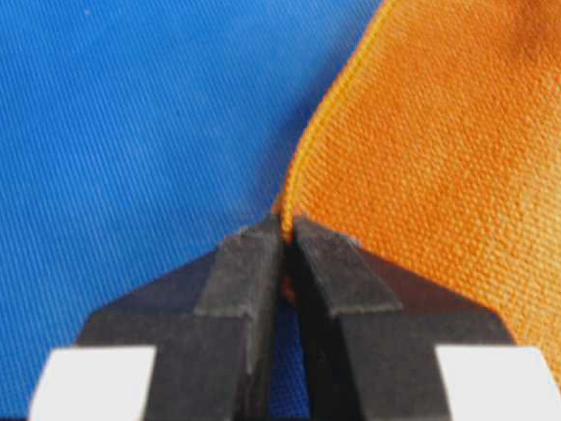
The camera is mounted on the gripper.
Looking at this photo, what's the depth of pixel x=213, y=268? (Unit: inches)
4.0 inches.
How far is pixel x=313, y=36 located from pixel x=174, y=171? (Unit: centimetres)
5.6 centimetres.
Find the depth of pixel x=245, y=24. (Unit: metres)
0.178 metres.
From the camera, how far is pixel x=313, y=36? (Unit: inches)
6.9 inches.
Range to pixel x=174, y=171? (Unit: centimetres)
16.3 centimetres.
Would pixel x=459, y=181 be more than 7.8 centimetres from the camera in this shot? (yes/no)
Yes.
